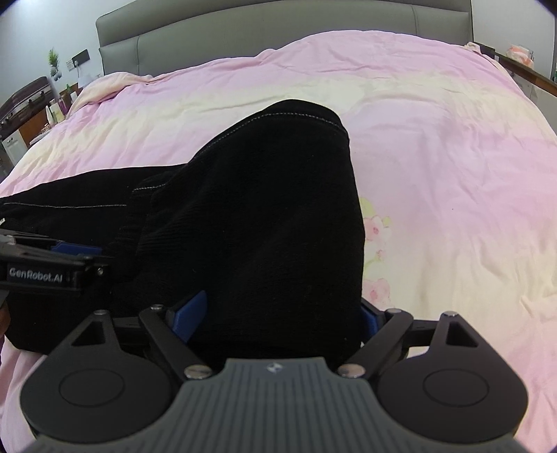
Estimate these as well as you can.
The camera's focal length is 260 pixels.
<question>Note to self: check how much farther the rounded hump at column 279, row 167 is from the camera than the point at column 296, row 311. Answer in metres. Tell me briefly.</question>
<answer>The rounded hump at column 279, row 167 is farther by 0.039 meters.</answer>
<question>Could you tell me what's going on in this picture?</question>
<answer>A gripper with dark jaws is at a piece of black fabric bunched up on a bed with pastel bedding, with a padded headboard behind it.</answer>
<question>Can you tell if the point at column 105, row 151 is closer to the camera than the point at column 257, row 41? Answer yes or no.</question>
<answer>yes</answer>
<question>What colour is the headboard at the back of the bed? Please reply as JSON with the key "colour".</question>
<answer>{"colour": "grey"}</answer>
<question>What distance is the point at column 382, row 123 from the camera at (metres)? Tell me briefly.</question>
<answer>0.312 meters from the camera.</answer>
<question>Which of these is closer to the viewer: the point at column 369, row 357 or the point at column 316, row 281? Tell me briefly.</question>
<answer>I'd say the point at column 369, row 357.</answer>
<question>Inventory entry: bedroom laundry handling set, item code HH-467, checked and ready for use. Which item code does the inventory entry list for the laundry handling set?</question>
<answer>The item code listed is HH-467.</answer>
